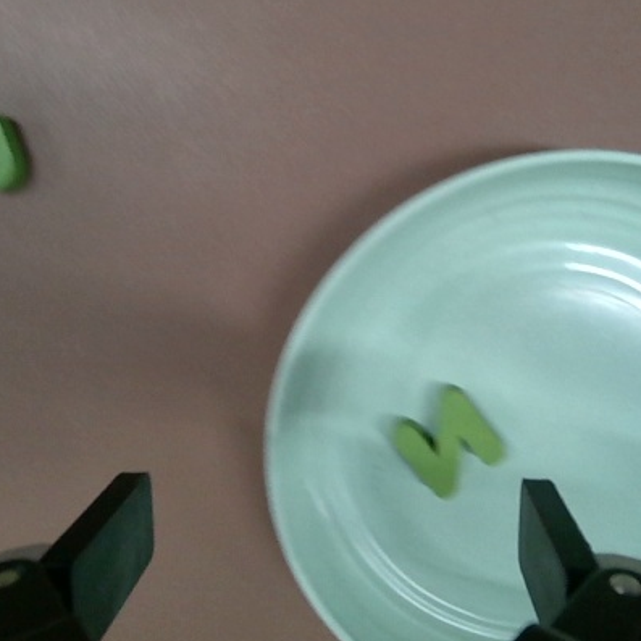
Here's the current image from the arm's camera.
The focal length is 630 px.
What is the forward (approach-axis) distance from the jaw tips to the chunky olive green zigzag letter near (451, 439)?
2.1 in
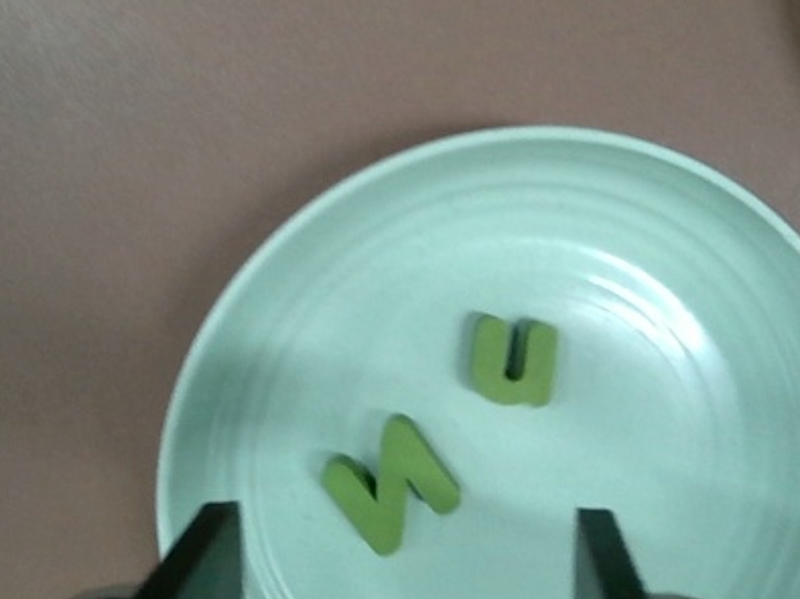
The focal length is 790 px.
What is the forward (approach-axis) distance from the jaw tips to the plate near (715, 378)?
2.8 in
